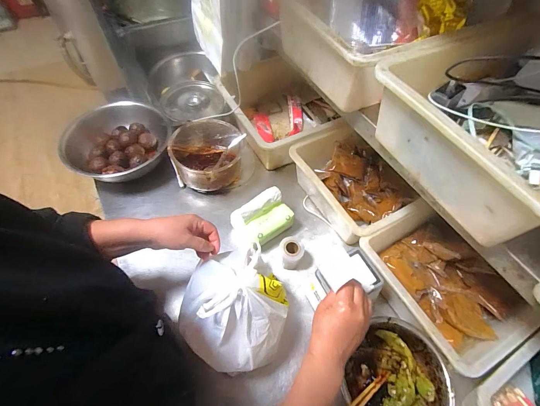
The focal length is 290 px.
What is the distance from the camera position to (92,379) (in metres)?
0.430

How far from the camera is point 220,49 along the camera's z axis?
2.412 ft

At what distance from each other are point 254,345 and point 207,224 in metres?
0.209

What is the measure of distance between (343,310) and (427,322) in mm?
206

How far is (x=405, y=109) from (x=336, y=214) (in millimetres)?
353

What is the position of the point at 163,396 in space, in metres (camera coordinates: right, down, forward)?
(-0.157, 0.284, 0.433)

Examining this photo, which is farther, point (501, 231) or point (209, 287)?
point (209, 287)

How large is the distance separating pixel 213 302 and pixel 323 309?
0.165m

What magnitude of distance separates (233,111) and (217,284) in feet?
1.493

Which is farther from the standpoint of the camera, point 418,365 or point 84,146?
point 84,146

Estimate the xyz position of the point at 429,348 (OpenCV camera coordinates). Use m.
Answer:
(0.282, 0.256, 0.521)

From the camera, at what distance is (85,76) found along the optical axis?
7.497ft

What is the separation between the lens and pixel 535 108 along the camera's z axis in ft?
1.295

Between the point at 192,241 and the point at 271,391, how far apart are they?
0.306 meters

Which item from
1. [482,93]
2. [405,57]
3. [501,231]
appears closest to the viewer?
[501,231]

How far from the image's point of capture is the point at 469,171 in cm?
33.2

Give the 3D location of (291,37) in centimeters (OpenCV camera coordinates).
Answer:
(3.8, -29.9, 53.4)

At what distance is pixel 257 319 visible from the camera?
0.471 m

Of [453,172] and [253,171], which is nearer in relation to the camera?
[453,172]

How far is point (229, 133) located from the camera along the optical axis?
29.64 inches

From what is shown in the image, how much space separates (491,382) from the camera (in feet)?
1.491

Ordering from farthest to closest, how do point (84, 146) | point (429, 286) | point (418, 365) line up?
1. point (84, 146)
2. point (429, 286)
3. point (418, 365)

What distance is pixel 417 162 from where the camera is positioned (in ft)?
1.350
